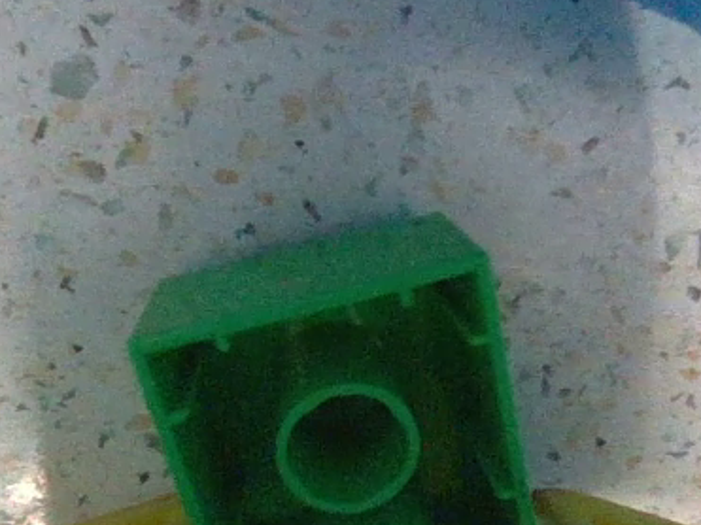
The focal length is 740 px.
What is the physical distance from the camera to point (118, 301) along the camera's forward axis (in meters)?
0.084

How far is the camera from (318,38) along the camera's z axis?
3.11 inches

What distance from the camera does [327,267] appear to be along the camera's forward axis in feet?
0.238

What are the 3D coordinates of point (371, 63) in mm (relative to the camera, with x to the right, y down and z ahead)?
(2, -22, 80)

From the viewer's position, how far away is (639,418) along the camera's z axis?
3.73 inches

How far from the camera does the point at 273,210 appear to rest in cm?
8.3

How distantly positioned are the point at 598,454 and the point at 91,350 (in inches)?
2.55

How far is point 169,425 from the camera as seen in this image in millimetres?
66

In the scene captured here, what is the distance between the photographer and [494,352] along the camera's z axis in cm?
6.6

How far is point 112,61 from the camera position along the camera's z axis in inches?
3.05

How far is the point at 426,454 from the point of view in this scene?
87mm

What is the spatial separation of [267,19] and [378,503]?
0.051 m

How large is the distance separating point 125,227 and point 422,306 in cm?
3.4

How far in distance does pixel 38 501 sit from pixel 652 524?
7.1 centimetres

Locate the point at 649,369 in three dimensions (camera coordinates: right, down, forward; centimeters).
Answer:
(3.8, 1.4, 9.3)

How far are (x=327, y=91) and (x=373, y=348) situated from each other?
0.093 ft

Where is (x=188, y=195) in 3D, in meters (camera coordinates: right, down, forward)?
(-0.018, -0.007, 0.082)
